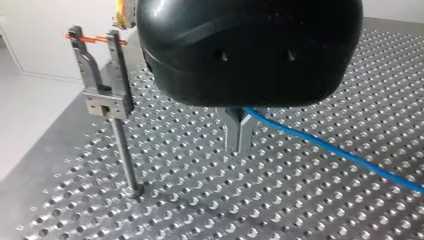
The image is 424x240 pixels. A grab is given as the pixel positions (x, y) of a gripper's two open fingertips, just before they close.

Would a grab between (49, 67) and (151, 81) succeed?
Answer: Yes

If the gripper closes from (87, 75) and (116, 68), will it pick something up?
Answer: No

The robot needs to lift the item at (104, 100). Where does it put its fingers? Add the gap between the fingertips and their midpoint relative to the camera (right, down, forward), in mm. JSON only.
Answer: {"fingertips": [[58, 80], [142, 64]], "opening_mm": 56, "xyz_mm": [-79, -40, 212]}

